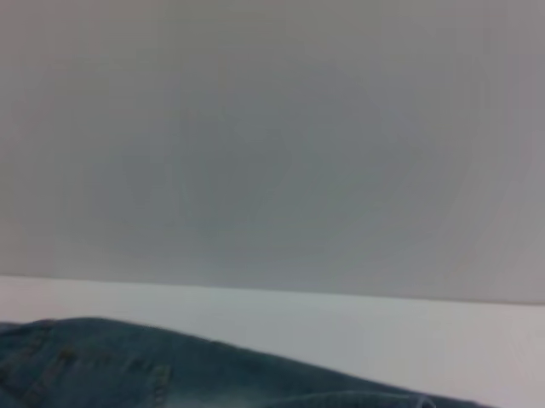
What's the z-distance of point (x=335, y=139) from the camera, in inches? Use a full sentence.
In this image, the depth of point (x=335, y=139) is roughly 16.3 inches.
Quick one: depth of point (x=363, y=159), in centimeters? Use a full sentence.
Point (x=363, y=159) lies at roughly 41.5 centimeters from the camera.
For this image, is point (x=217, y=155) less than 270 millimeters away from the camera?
No
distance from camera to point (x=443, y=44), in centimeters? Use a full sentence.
Point (x=443, y=44) appears at a camera distance of 35.6 centimeters.
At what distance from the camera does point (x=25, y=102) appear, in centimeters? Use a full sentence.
From the viewpoint of this photo, point (x=25, y=102) is 47.3 centimeters away.
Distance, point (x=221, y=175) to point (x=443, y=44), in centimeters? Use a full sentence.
The distance from point (x=221, y=175) to point (x=443, y=44) is 21.0 centimeters.
